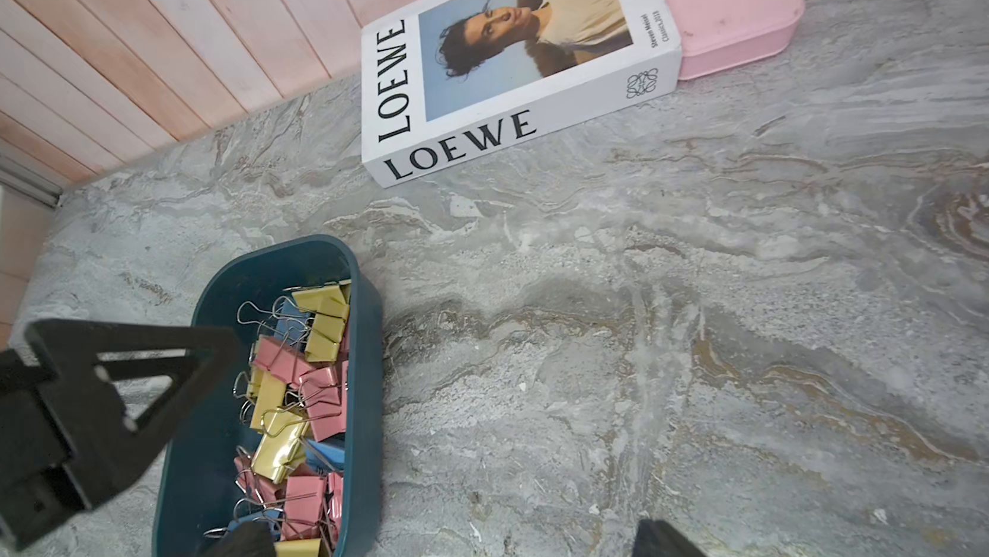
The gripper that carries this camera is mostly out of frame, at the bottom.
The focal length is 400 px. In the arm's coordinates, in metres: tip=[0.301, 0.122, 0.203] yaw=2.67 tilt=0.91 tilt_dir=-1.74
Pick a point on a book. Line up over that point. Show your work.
Book: at (536, 45)
Where the gripper would land: (562, 510)
Offset right in the picture ≈ 0.016 m (as if seen from straight overhead; perspective puts the point's pixel left of the landing spot)
Offset up in the picture ≈ 0.341 m
Picture right, in the arm's axes = (cos(yaw), sin(yaw)) = (cos(2.67), sin(2.67)) = (-0.891, 0.454)
Picture up, in the arm's axes = (-sin(yaw), cos(yaw)) = (-0.454, -0.891)
Move = offset right · picture right + offset up · picture up = 0.016 · (-0.891, 0.454) + 0.341 · (-0.454, -0.891) = (-0.169, -0.297) m
Target = tip + move = (0.301, 0.122) + (-0.169, -0.297) = (0.132, -0.175) m
Length of the move = √((-0.169)² + (-0.297)²) = 0.342 m
Already lined up (within 0.02 m)? 0.342 ≥ 0.02, so no
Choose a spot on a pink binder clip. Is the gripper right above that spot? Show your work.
Pink binder clip: at (303, 488)
Where the gripper would land: (562, 510)
Offset right in the picture ≈ -0.183 m
Offset up in the picture ≈ 0.011 m
Picture right, in the arm's axes = (cos(yaw), sin(yaw)) = (cos(2.67), sin(2.67)) = (-0.891, 0.454)
Picture up, in the arm's axes = (-sin(yaw), cos(yaw)) = (-0.454, -0.891)
Move = offset right · picture right + offset up · picture up = -0.183 · (-0.891, 0.454) + 0.011 · (-0.454, -0.891) = (0.158, -0.093) m
Target = tip + move = (0.301, 0.122) + (0.158, -0.093) = (0.459, 0.029) m
Length of the move = √(0.158² + (-0.093)²) = 0.183 m
Lined up (within 0.02 m)? 0.183 ≥ 0.02, so no
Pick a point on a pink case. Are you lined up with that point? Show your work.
Pink case: at (734, 3)
Where the gripper would land: (562, 510)
Offset right in the picture ≈ 0.162 m
Offset up in the picture ≈ 0.331 m
Picture right, in the arm's axes = (cos(yaw), sin(yaw)) = (cos(2.67), sin(2.67)) = (-0.891, 0.454)
Picture up, in the arm's axes = (-sin(yaw), cos(yaw)) = (-0.454, -0.891)
Move = offset right · picture right + offset up · picture up = 0.162 · (-0.891, 0.454) + 0.331 · (-0.454, -0.891) = (-0.295, -0.221) m
Target = tip + move = (0.301, 0.122) + (-0.295, -0.221) = (0.006, -0.099) m
Length of the move = √((-0.295)² + (-0.221)²) = 0.369 m
Lined up (within 0.02 m)? 0.369 ≥ 0.02, so no
